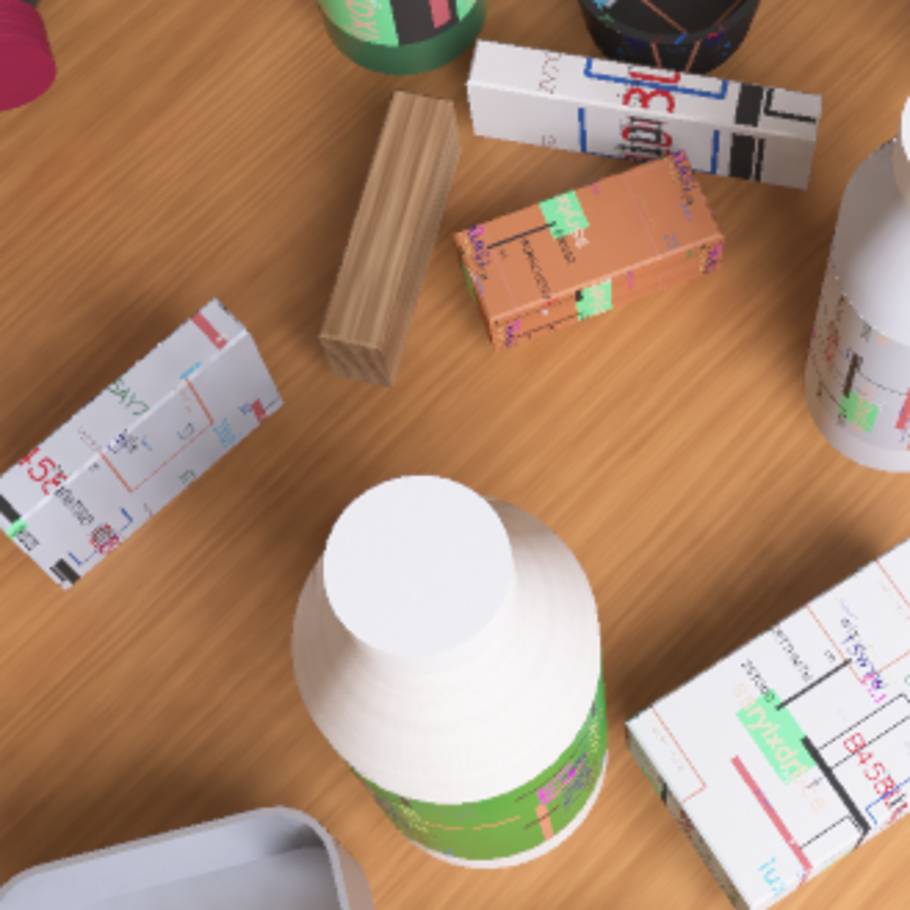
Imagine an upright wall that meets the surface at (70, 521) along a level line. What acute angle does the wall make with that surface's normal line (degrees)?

90

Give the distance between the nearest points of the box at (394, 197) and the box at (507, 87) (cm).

0.5

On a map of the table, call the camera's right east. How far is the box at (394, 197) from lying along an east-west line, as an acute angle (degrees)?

75

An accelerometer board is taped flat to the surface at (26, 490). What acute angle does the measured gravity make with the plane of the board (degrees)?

89

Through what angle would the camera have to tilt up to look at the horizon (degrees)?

70

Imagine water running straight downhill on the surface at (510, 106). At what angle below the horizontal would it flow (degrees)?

90

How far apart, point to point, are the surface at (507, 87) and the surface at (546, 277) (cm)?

5.0

